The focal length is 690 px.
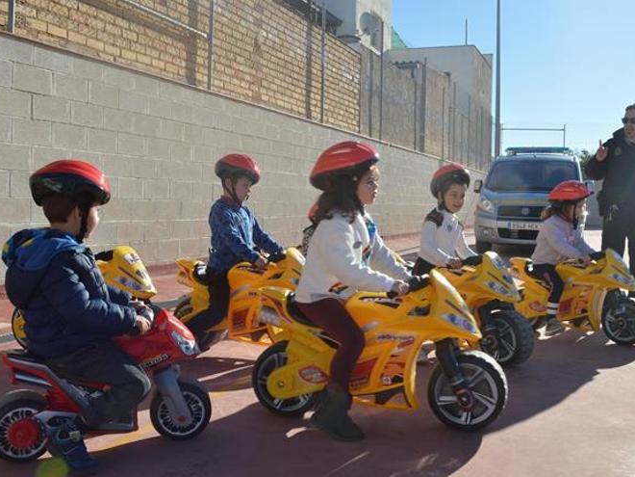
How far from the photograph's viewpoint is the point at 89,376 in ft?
10.9

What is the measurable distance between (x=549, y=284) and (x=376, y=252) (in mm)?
2662

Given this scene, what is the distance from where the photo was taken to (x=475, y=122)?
31.4 meters

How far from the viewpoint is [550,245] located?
6467 millimetres

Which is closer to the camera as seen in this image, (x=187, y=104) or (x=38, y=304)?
(x=38, y=304)

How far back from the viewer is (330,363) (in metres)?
3.85

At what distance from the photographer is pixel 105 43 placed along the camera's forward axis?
9539 millimetres

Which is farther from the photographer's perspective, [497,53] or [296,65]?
[497,53]

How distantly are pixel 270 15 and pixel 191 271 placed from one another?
9.04 m

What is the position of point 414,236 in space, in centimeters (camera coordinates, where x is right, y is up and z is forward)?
(291, 6, 2066)

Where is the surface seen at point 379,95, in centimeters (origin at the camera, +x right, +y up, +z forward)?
(171, 391, 1891)

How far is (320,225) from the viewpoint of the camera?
379cm

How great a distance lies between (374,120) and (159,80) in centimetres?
1007

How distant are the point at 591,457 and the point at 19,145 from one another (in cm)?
612

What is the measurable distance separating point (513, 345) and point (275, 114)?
25.7 feet

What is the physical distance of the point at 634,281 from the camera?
6.21 metres

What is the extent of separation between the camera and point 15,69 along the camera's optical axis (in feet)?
23.4

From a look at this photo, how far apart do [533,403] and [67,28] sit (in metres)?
7.42

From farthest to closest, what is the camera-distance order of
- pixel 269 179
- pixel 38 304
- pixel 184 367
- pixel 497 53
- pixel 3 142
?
pixel 497 53
pixel 269 179
pixel 3 142
pixel 184 367
pixel 38 304

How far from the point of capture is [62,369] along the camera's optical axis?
3334 millimetres

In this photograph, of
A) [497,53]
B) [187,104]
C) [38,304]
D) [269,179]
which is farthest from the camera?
[497,53]

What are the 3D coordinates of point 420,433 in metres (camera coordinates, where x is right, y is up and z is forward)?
(0.58, -1.10, 3.87)

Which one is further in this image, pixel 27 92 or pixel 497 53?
pixel 497 53
